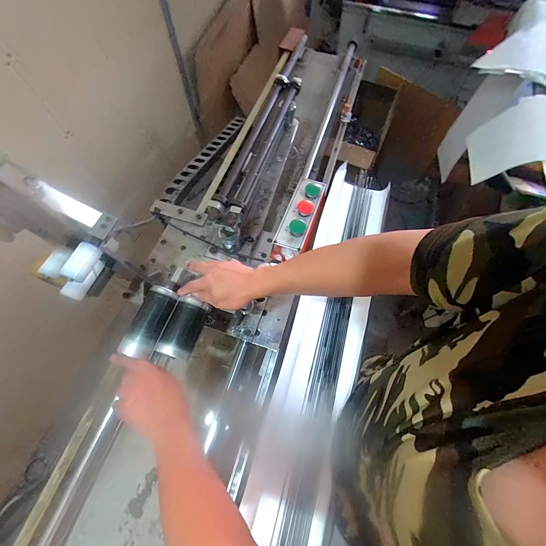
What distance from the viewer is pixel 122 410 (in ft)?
1.229

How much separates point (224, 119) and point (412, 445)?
190.3 centimetres

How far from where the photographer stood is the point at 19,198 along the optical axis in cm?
39.4

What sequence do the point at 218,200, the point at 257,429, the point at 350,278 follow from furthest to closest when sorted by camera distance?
1. the point at 257,429
2. the point at 218,200
3. the point at 350,278

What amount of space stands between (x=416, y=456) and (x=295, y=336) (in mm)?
458

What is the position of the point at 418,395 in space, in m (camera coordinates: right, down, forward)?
(0.151, 0.127, 0.272)

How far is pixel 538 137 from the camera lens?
863mm

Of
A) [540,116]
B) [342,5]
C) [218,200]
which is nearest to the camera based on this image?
[218,200]

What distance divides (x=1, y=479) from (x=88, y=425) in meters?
0.974

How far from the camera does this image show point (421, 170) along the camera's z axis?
1468mm

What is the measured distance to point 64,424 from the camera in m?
1.283

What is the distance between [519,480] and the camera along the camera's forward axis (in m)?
0.162

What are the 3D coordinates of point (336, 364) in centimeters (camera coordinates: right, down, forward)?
(15.5, 22.4, 64.2)

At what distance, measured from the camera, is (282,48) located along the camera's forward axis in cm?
118.5

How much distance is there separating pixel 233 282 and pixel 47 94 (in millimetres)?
1551

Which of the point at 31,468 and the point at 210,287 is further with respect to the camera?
the point at 31,468

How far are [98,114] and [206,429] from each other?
1.535 meters

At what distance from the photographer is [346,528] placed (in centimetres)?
40.3

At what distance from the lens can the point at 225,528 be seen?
0.258 m

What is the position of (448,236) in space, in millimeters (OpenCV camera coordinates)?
(186, -39, 277)

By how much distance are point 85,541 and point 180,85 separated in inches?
72.10

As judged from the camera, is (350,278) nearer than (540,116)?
Yes

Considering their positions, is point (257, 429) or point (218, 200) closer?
point (218, 200)
